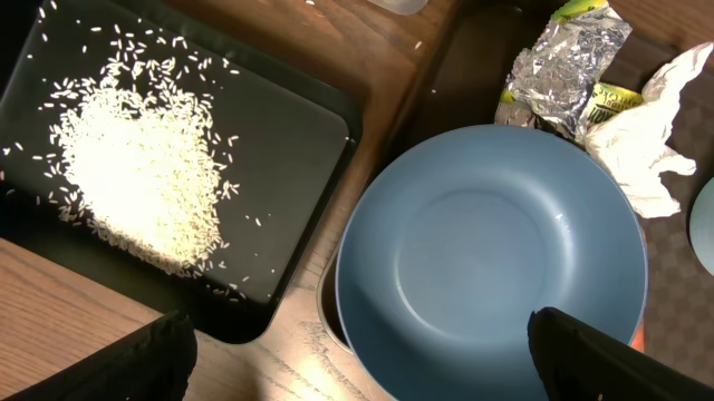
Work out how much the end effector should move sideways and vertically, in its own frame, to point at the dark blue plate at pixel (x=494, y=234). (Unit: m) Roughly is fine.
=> Go 0.10 m right and 0.07 m down.
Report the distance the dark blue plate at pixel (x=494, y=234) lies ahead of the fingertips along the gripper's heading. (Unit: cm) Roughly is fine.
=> About 17 cm, forward only.
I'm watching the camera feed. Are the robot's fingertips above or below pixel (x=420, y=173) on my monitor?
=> The robot's fingertips appear below pixel (x=420, y=173) in the picture.
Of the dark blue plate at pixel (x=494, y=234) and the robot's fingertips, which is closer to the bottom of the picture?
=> The robot's fingertips are nearer the bottom of the picture than the dark blue plate at pixel (x=494, y=234).
